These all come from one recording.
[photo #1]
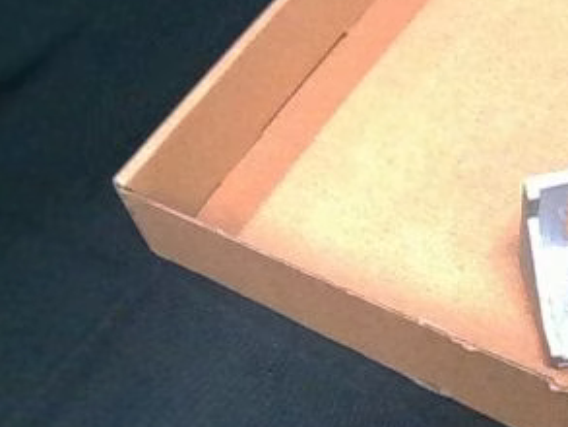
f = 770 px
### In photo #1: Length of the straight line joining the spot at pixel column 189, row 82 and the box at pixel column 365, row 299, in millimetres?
171 millimeters.

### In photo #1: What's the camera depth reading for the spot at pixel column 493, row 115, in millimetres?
299 millimeters.

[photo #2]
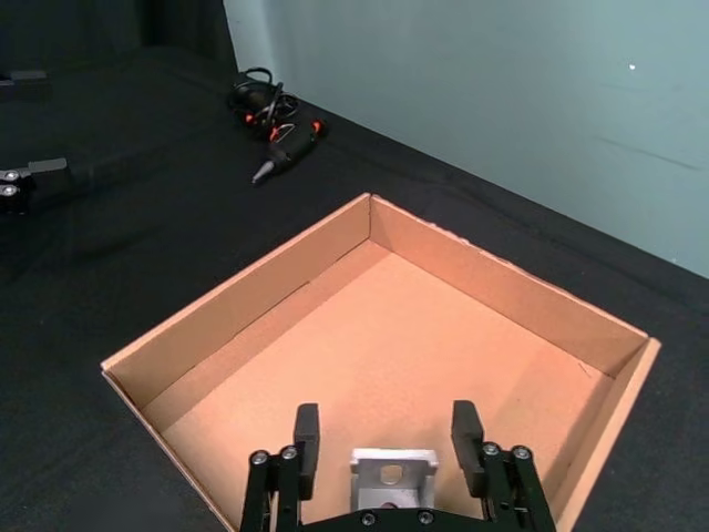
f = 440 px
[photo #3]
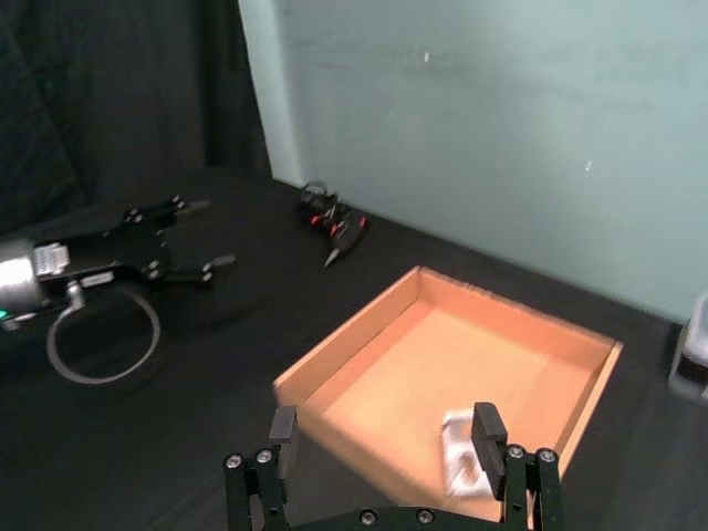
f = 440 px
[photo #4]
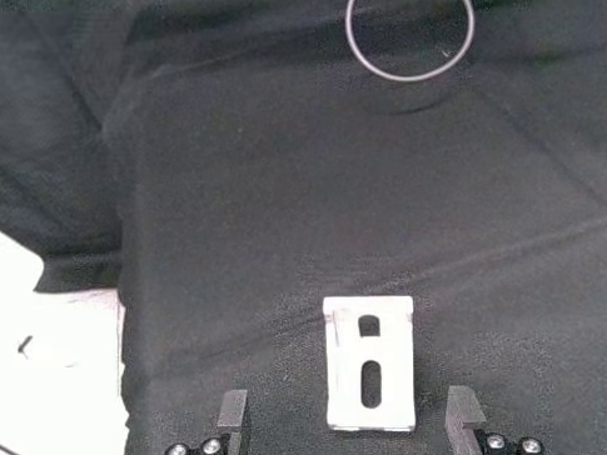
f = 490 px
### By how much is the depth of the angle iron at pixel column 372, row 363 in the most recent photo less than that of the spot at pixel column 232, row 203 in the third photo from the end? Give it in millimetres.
161 millimeters.

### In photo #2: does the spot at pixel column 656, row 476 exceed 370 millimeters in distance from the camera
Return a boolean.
False

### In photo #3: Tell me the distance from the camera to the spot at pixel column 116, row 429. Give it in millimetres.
353 millimeters.

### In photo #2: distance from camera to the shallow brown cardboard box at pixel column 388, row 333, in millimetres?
275 millimeters.

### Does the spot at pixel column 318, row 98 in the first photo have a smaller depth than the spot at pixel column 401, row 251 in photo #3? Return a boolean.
True

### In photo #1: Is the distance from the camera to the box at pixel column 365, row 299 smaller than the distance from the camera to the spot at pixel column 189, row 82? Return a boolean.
True

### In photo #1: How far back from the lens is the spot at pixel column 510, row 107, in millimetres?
300 millimeters.

